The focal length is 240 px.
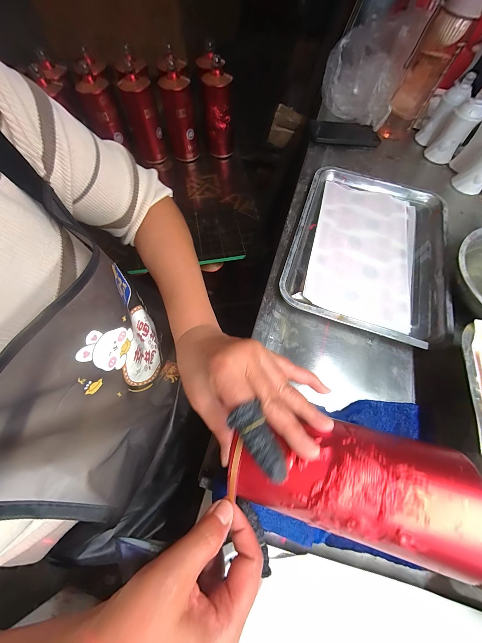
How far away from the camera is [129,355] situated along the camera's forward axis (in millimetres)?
226

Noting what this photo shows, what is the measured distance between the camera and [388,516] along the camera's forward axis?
0.515 feet

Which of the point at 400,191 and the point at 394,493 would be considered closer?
the point at 394,493

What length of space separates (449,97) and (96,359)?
2.719 ft

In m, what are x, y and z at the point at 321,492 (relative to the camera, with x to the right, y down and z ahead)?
(0.057, 0.121, 0.167)

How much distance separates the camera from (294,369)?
0.221m

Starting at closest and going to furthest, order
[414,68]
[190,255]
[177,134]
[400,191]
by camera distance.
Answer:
[190,255], [400,191], [414,68], [177,134]

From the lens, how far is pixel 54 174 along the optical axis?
0.200 m

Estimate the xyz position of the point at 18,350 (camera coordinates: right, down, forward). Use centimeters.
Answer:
(-13.0, 1.7, 13.7)

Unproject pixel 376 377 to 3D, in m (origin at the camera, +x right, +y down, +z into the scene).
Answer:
(0.188, 0.078, 0.328)

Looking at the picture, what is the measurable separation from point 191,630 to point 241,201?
737 millimetres

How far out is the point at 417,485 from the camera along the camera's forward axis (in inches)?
6.25

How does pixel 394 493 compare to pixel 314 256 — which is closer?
pixel 394 493

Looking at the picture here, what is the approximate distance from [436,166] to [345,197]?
283 mm

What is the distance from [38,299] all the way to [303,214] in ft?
1.323

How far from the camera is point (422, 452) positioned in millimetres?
184

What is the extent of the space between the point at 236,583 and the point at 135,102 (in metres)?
0.942

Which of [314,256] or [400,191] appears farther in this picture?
[400,191]

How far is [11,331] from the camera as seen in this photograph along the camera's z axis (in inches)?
6.10

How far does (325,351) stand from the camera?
340mm

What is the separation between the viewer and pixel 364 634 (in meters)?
0.312

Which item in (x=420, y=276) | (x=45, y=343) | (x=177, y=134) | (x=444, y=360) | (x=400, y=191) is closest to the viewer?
(x=45, y=343)

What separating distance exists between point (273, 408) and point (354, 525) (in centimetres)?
9.3
